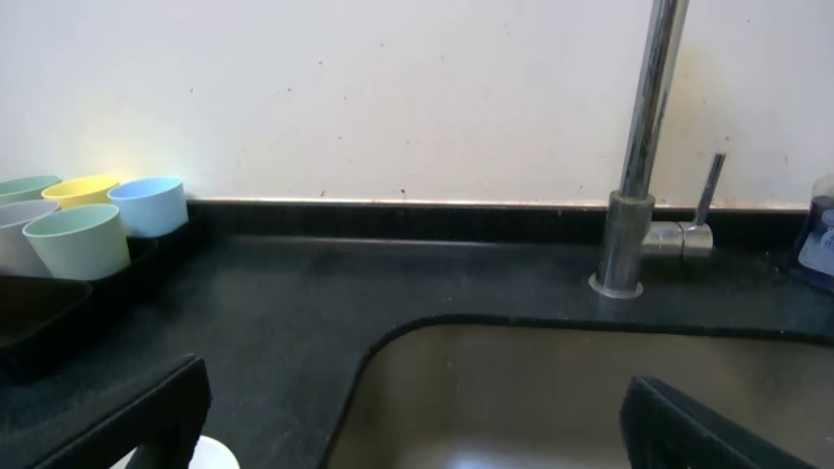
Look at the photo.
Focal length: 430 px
Operator: Along the gripper's pointing direction, how far is the fingertip plane from the black tray at column 68, row 300, in centimetres? Leave out the unit.
Robot: 23.9
Operator: How big is the sideways gap from the hand to the black tray at column 68, row 300, and which way, in centimetres?
Robot: left 32.2
Operator: What's the spacing between the jaw tips and the faucet, in centimetres? Leave out the unit.
Robot: 34.6
